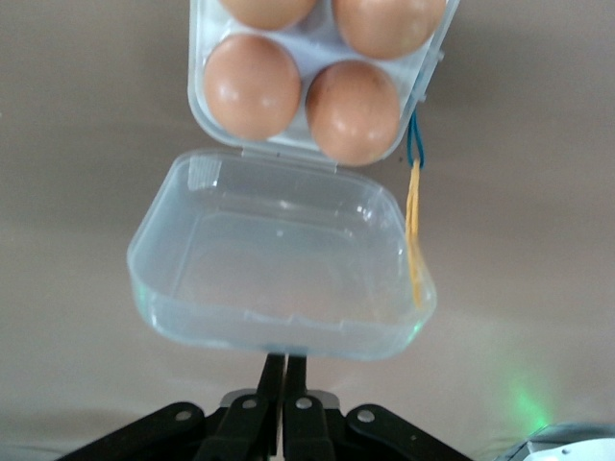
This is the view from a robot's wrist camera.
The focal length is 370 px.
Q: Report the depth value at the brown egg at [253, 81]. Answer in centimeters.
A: 15.4cm.
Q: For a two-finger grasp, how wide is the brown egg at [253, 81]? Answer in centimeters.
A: I'd say 4.1cm.
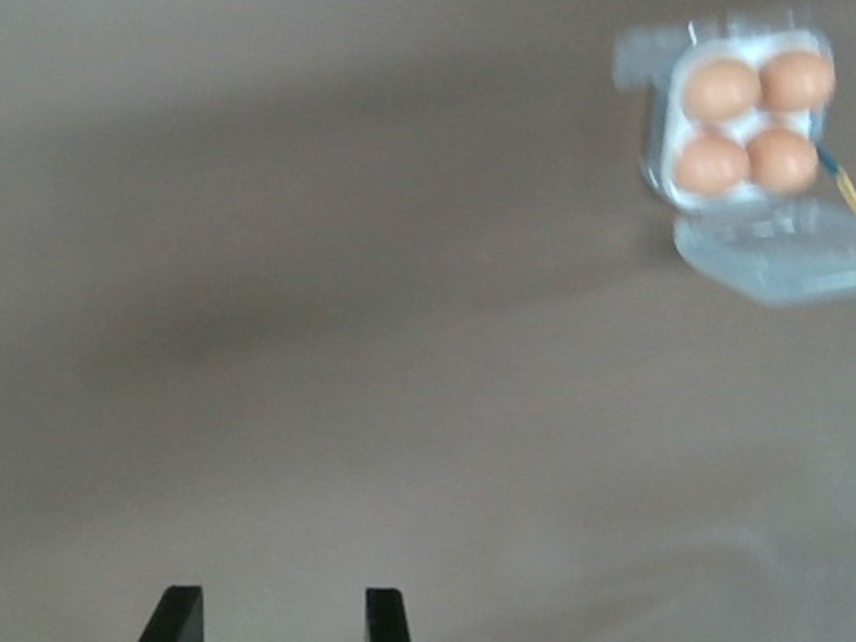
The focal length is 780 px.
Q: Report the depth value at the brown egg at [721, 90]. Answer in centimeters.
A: 45.4cm.
